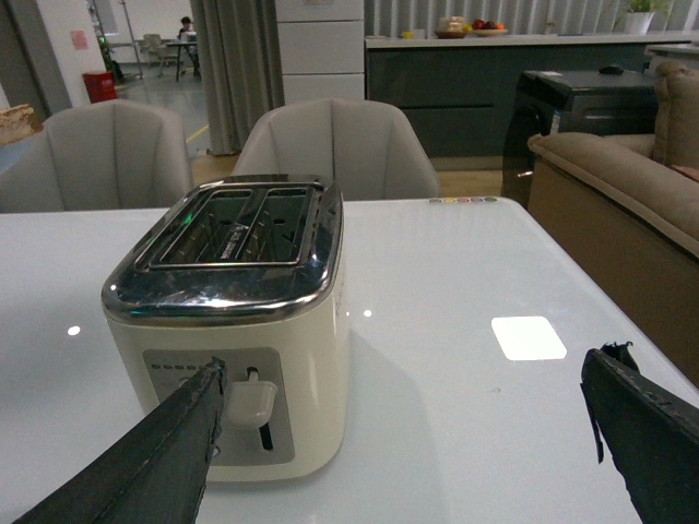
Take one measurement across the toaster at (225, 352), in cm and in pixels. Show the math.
Actual span: about 27.1 cm
Edges: (219, 180), (231, 481)
Apparent span = sqrt((231 - 219)^2 + (481 - 180)^2) = 301 px
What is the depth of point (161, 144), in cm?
99.8
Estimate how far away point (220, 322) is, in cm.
24.6
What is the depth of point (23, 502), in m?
0.349
